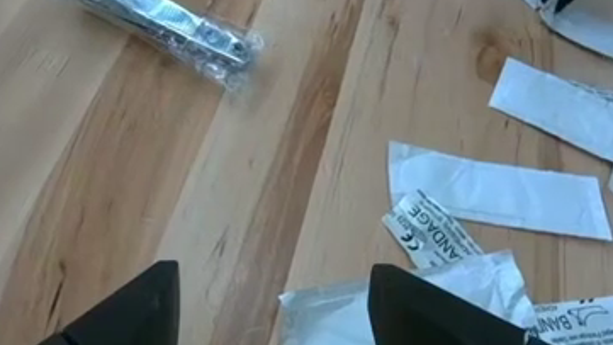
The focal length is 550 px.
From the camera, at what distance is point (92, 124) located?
19.1 centimetres

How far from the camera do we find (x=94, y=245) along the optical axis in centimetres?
16.9

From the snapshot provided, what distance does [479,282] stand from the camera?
0.200m

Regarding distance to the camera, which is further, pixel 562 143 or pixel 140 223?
pixel 562 143

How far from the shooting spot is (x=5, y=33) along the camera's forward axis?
0.200 metres

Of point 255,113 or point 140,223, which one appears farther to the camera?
point 255,113

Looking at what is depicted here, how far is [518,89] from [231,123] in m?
0.132

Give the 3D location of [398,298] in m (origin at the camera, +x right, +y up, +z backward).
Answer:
(0.015, -0.021, -0.093)

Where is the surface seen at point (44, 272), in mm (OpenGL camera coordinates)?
(-81, -31, -160)

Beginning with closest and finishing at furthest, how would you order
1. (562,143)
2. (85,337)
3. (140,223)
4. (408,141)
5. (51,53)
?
(85,337) → (140,223) → (51,53) → (408,141) → (562,143)

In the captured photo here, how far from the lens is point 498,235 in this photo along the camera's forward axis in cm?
21.9

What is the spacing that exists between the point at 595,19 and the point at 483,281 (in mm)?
177

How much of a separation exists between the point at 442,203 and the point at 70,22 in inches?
6.35

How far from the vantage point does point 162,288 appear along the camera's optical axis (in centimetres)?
8.8

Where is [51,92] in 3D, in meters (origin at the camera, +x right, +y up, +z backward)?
(-0.094, 0.030, -0.193)

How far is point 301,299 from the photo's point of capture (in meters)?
0.176

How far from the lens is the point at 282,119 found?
0.712ft

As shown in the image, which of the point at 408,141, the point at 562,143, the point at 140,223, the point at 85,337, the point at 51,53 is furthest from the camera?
the point at 562,143

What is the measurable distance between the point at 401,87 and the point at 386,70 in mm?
10

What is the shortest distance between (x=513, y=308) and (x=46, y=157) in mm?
170

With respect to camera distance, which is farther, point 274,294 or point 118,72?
point 118,72

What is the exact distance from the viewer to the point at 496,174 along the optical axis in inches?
9.20
